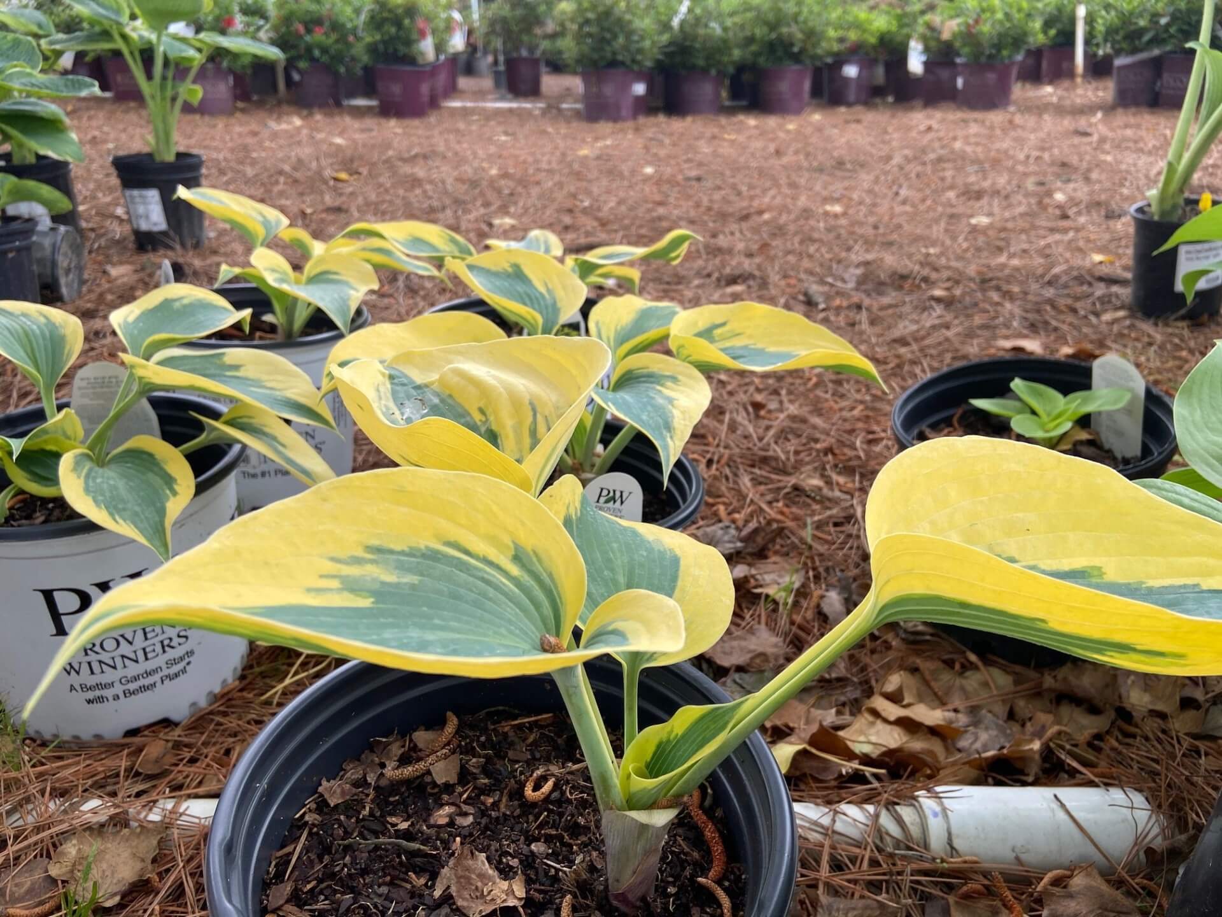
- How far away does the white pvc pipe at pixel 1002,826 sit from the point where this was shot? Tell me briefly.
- The depth is 30.3 inches.
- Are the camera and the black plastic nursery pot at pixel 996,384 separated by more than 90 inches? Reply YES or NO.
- NO.
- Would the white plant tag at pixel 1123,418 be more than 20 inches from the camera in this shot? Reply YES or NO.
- YES.
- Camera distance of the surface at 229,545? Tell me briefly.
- 19.8 inches, roughly.
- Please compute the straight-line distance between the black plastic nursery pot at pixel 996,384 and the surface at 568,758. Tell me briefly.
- roughly 22.7 inches
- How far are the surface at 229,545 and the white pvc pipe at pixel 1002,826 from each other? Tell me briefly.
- My estimate is 20.2 inches.
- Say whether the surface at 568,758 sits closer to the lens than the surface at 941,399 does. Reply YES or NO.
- YES.
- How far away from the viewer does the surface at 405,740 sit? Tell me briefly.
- Its depth is about 27.9 inches.
